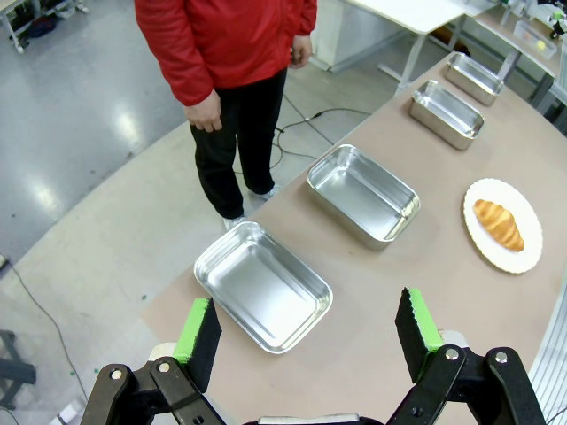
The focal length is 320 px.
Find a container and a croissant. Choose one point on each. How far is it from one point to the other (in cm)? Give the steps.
Container: at (368, 199), depth ~ 58.4 cm
Croissant: at (499, 221), depth ~ 53.2 cm
Difference in the image plane ~ 26.7 cm
Depth difference = 58.4 - 53.2 = 5.2 cm
Distance = sqrt(difference in the image plane**2 + depth difference**2) = sqrt(26.7**2 + 5.2**2) = 27.2 cm
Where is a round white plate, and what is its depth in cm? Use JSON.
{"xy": [494, 190], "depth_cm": 60.4}
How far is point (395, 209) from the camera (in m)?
0.572
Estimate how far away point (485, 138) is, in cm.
70.1
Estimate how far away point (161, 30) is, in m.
0.521
